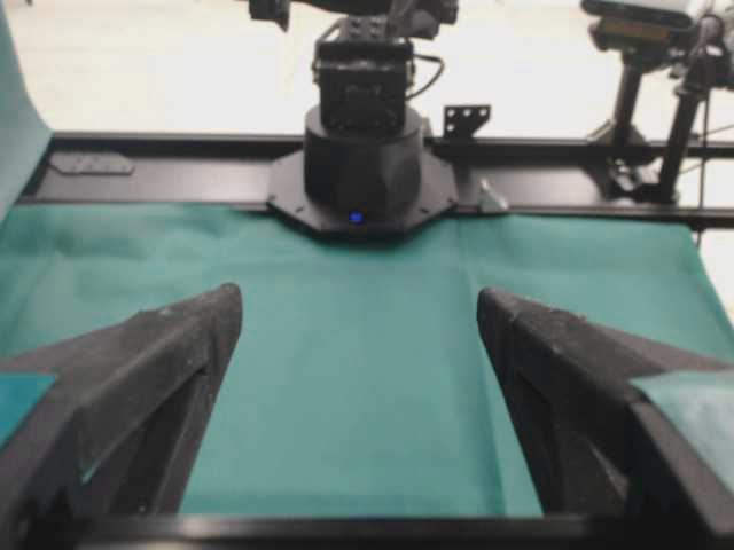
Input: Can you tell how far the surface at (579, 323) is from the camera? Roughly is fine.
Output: 13 cm.
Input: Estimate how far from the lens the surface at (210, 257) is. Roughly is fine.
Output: 70 cm.
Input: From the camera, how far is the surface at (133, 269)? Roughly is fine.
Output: 68 cm.
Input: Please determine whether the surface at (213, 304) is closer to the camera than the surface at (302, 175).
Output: Yes.
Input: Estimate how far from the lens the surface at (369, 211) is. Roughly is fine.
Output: 73 cm.
